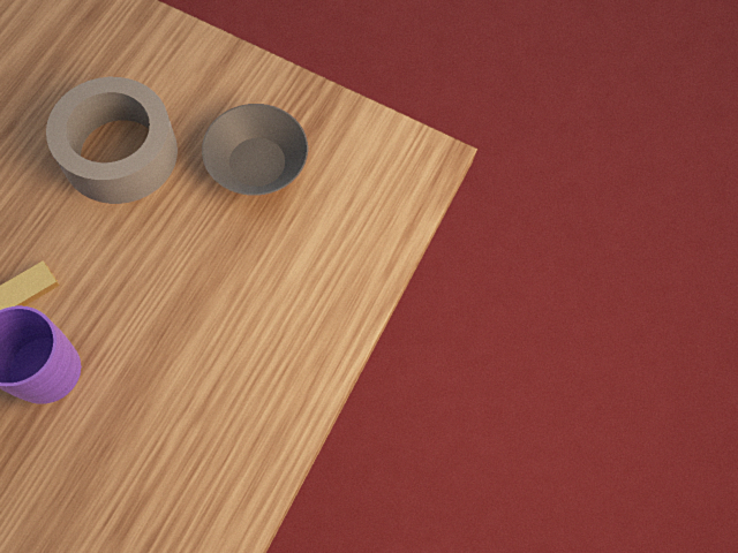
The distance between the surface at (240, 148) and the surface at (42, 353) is 0.265 m.
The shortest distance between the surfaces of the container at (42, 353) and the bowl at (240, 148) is 0.191 m.
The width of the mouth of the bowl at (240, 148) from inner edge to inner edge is 0.097 m.
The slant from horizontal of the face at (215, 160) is 50°.
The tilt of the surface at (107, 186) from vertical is 0°.
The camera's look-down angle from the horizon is 68°.
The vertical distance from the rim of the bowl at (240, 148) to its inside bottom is 0.026 m.
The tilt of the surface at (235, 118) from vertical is 39°.
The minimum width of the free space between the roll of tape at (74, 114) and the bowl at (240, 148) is 0.030 m.
